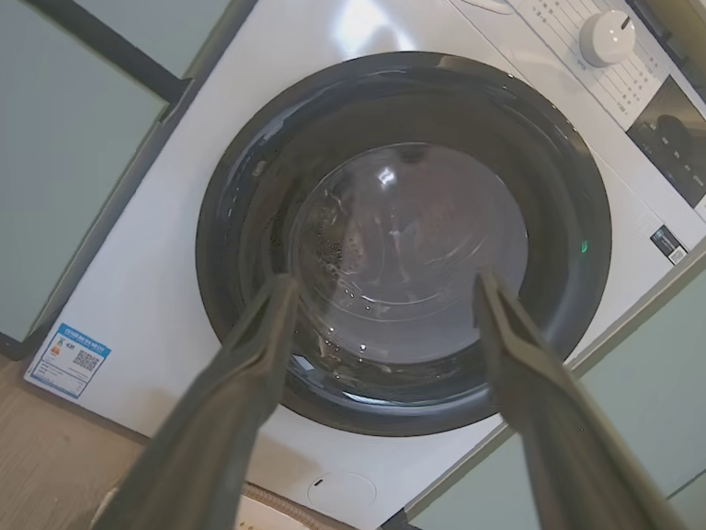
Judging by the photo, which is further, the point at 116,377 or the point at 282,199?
the point at 116,377

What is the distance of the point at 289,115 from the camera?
17.83 inches

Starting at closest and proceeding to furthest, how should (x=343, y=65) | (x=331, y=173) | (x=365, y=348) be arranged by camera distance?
(x=343, y=65), (x=331, y=173), (x=365, y=348)

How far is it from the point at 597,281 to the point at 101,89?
0.59 m

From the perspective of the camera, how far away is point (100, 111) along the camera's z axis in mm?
482

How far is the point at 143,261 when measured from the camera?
0.56 m

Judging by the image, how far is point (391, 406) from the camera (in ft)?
2.02

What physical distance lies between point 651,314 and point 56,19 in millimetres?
783

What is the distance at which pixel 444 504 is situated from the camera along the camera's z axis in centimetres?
79.2

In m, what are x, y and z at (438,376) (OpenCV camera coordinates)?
(0.115, 0.149, 0.609)

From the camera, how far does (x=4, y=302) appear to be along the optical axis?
0.60m

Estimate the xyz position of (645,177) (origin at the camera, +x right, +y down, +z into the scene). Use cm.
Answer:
(34.8, -10.4, 50.0)

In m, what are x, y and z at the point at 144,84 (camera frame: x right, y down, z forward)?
(-0.211, -0.184, 0.468)

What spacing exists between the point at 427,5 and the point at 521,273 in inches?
13.23

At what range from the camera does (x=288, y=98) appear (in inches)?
17.44

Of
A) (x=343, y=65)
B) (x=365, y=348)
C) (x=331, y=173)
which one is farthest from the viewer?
(x=365, y=348)

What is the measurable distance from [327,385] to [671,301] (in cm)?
48.3

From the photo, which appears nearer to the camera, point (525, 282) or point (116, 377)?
point (525, 282)

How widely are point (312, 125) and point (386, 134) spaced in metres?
0.08

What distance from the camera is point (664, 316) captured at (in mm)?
599

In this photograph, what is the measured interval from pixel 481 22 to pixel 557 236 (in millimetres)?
255

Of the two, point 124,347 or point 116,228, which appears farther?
point 124,347

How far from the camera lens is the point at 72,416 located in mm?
681
